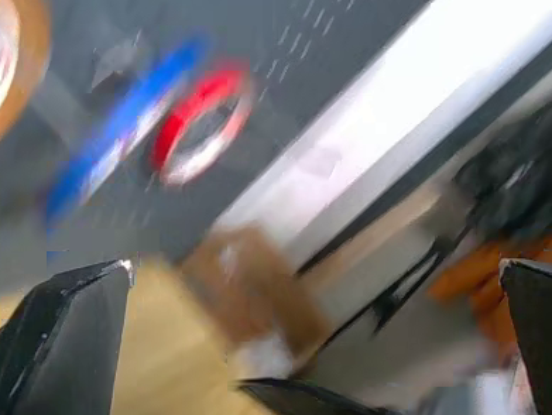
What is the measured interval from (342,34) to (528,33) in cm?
56.0

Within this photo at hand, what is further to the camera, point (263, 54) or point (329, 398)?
point (263, 54)

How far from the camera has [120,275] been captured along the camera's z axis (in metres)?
0.104

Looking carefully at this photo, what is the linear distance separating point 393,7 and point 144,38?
1.075 feet

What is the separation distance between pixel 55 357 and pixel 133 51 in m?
0.251

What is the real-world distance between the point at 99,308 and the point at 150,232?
1.374ft

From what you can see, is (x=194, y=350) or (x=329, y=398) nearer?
(x=329, y=398)

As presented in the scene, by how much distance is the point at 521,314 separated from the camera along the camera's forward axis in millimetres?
103

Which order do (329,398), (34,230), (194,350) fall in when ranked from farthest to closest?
(194,350) > (34,230) > (329,398)

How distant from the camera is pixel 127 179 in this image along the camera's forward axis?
0.389m

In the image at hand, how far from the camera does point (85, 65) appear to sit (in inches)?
10.76

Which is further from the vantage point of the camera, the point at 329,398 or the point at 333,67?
the point at 333,67

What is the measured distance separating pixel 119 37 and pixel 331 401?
0.678 feet

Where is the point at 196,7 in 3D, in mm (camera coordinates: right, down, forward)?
(-44, -110, 312)

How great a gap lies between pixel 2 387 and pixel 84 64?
0.772 ft

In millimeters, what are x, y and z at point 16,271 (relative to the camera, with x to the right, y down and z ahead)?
(-179, 44, 379)

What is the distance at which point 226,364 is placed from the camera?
508 mm

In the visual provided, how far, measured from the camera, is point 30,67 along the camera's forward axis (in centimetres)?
24.3

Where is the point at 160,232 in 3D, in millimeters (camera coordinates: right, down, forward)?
(-108, 23, 518)

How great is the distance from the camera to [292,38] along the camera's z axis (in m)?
0.433

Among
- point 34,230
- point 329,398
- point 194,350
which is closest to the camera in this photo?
point 329,398

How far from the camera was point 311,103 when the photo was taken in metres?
0.583

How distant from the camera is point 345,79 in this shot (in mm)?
623
